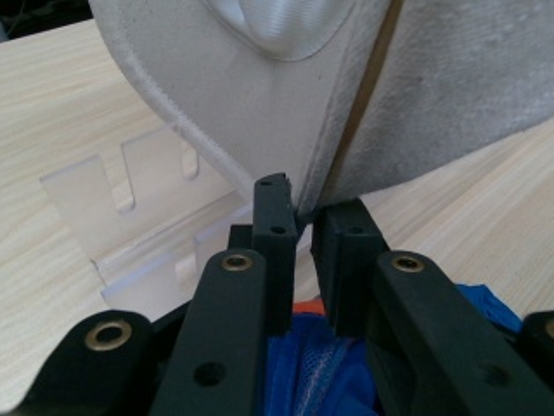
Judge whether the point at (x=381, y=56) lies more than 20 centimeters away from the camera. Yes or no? No.
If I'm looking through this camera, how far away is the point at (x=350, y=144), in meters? 0.087 meters.
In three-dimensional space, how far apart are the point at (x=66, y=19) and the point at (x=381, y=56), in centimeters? 182.6 centimeters.
